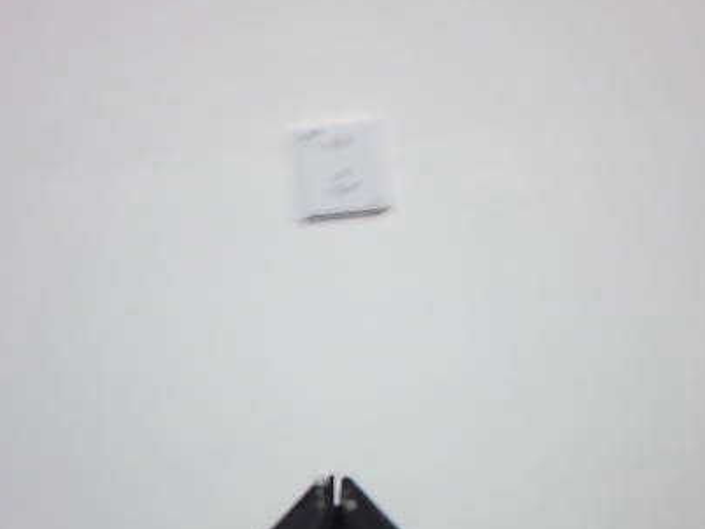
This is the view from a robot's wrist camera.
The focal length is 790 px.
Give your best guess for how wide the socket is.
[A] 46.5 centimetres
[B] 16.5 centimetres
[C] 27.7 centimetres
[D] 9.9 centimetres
D
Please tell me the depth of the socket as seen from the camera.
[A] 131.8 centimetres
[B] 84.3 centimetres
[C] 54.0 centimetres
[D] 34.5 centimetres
B
